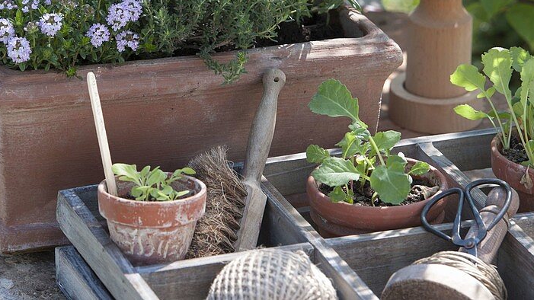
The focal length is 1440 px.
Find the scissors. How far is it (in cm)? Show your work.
Position in the image: (477, 216)
Edges: (436, 234), (510, 186)
Size in the image = √((510 − 436)² + (234 − 186)²) = 88 px
Real size ≈ 6.6 cm
Depth = focal length × real size / size in the image = 1440 × 6.6 / 88 = 108.0 cm
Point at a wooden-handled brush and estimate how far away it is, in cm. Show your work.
Position in the image: (234, 189)
Edges: (212, 255), (276, 68)
Size in the image = √((276 − 212)² + (255 − 68)²) = 198 px
Real size ≈ 15.9 cm
Depth = focal length × real size / size in the image = 1440 × 15.9 / 198 = 115.6 cm
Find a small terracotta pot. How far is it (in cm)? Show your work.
Position in the image: (369, 215)
Edges: (311, 216), (446, 205)
Size in the image = √((446 − 311)² + (216 − 205)²) = 135 px
Real size ≈ 10.6 cm
Depth = focal length × real size / size in the image = 1440 × 10.6 / 135 = 113.1 cm
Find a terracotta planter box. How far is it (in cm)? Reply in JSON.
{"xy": [138, 116], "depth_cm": 120.8}
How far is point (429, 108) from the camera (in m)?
1.44
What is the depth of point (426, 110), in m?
1.44
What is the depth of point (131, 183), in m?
1.12
